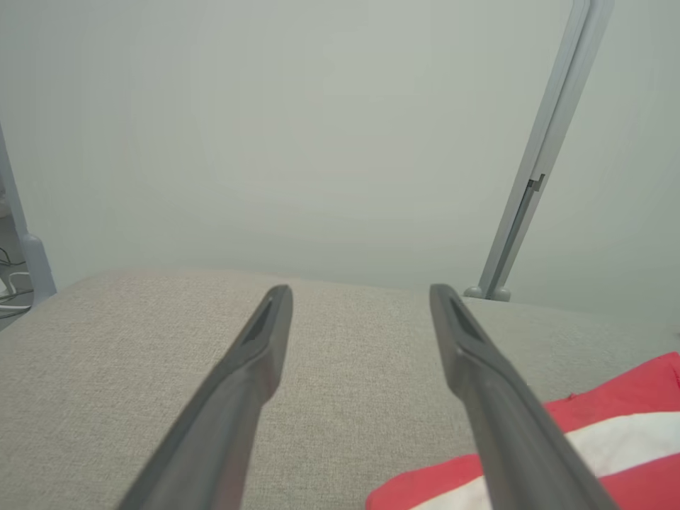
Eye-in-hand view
which one closer to camera, point (x=490, y=138) or point (x=351, y=326)? Answer in a sentence.
Answer: It looks like point (x=351, y=326) is nearer.
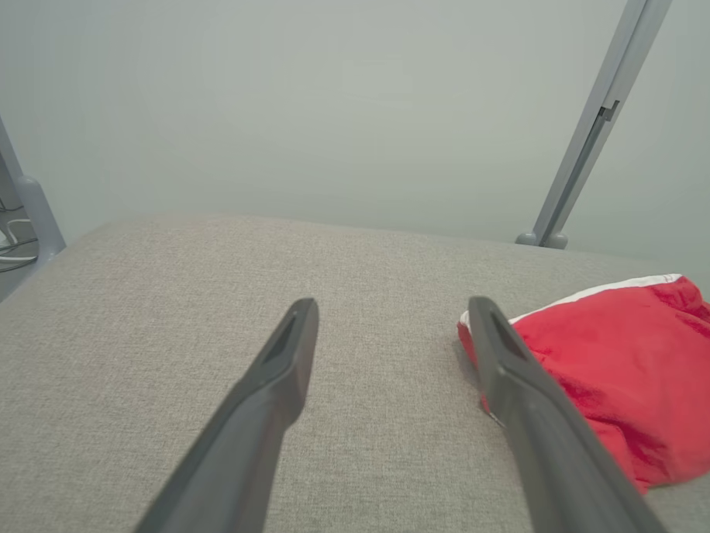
which one closer to camera, point (x=580, y=268) or point (x=691, y=349)? Answer in a sentence.
Answer: It looks like point (x=691, y=349) is nearer.
